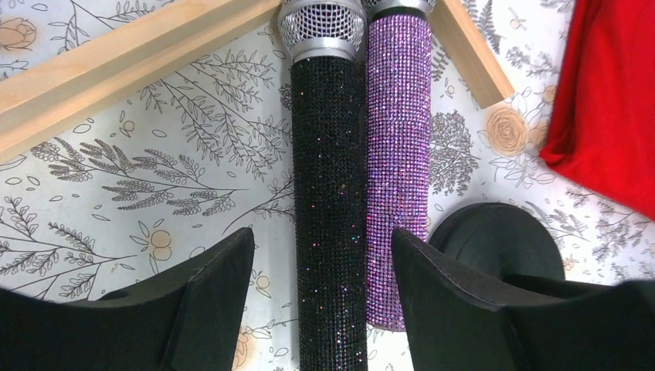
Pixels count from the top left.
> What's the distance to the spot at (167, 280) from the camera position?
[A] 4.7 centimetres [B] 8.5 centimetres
[B] 8.5 centimetres
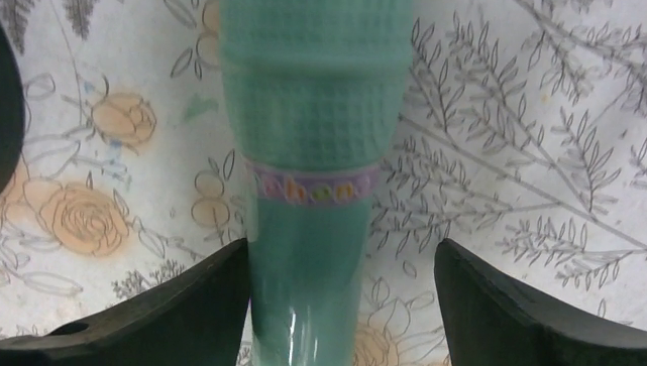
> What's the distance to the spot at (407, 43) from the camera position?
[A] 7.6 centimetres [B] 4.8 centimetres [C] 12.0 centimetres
[C] 12.0 centimetres
